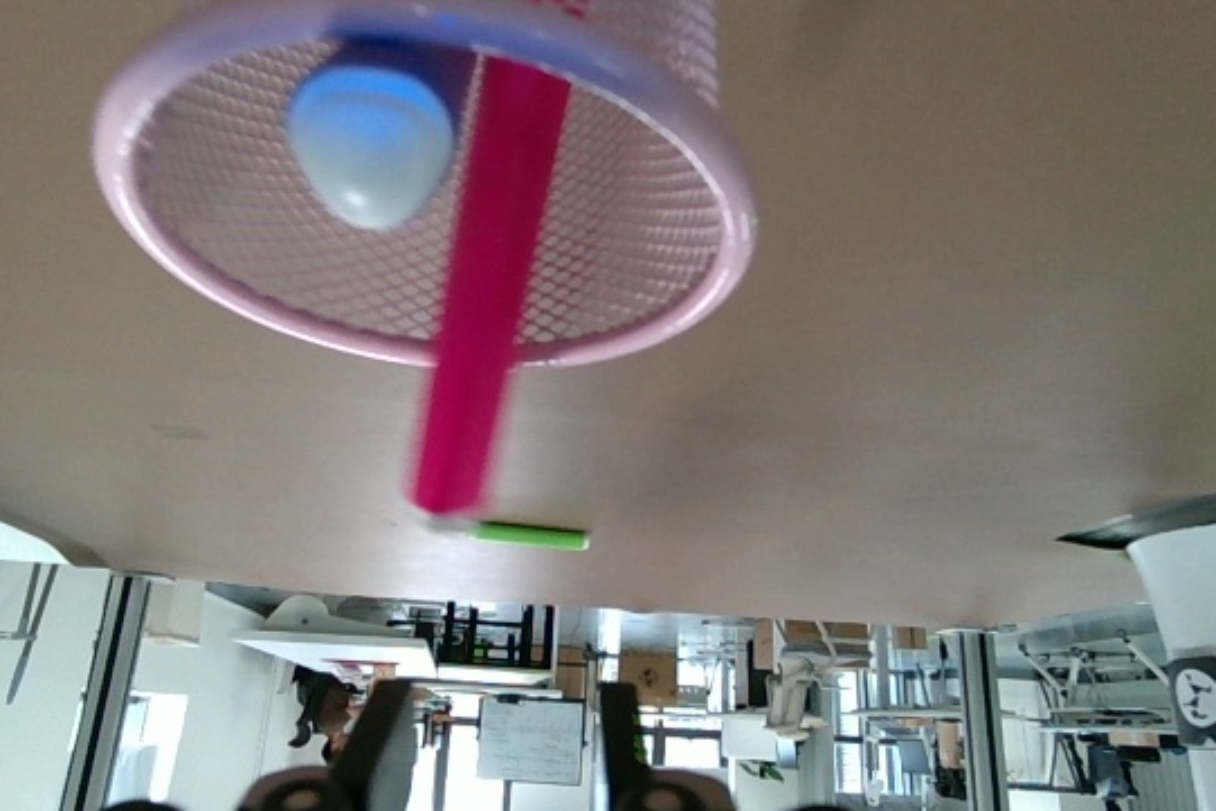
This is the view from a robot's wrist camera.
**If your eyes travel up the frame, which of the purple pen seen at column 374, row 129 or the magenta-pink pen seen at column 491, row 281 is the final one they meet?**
The purple pen.

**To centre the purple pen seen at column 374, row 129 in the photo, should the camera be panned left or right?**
Left.

